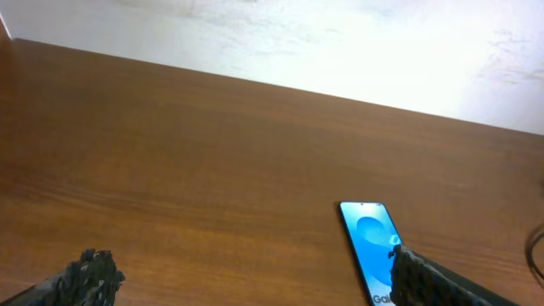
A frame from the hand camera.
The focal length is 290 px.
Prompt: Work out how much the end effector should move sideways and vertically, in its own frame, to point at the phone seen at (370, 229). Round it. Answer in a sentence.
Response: In gripper coordinates, pointing the fingers straight at the phone seen at (370, 229) calls for a shift of 16 cm to the right and 19 cm down.

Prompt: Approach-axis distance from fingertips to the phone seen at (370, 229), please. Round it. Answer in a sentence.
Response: The phone seen at (370, 229) lies ahead of the gripper tips, along the gripper axis, by 26 cm.

